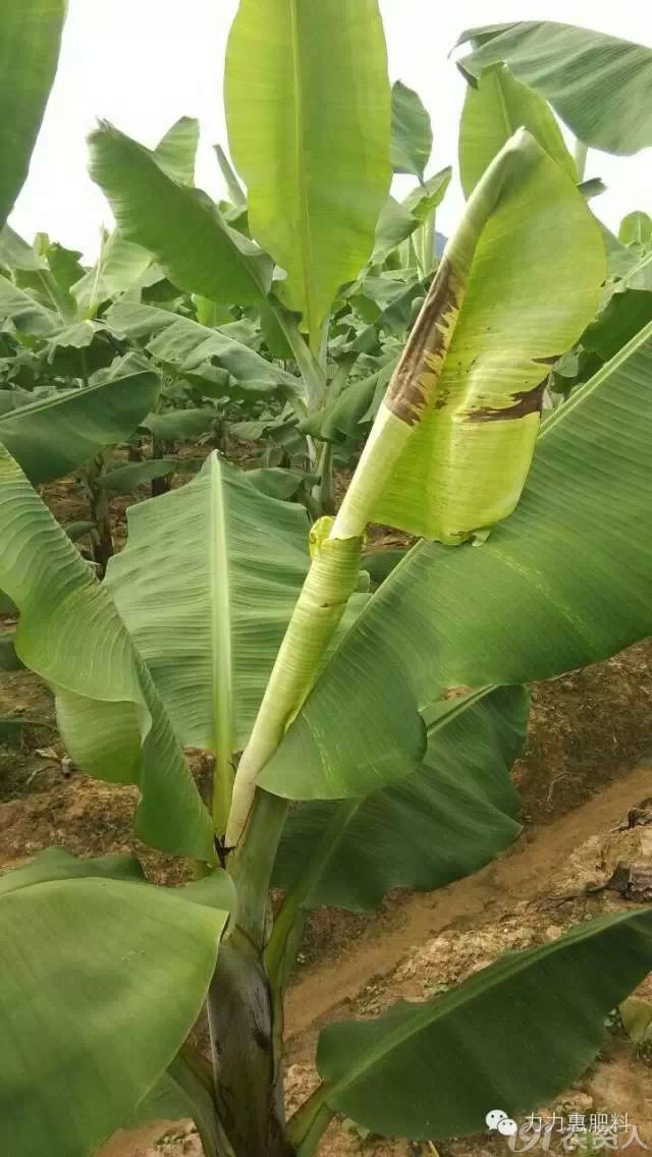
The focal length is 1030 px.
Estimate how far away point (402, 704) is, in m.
1.56
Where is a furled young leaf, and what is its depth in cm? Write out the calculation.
Position in the image: (497, 349)
Edge pixels: (438, 537), (556, 166)
Span in the image = √((556 − 438)² + (537 − 166)²) = 389 px
Actual span ≈ 52.6 cm
Depth = focal length × actual span ÷ span in the image = 1030 × 52.6 ÷ 389 = 139.3 cm
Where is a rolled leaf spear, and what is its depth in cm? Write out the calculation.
Position in the image: (370, 482)
Edge pixels: (225, 840), (520, 134)
Span in the image = √((520 − 225)² + (840 − 134)²) = 765 px
Actual span ≈ 107.8 cm
Depth = focal length × actual span ÷ span in the image = 1030 × 107.8 ÷ 765 = 145.1 cm
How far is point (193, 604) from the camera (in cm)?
206.5
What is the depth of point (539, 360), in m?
1.37
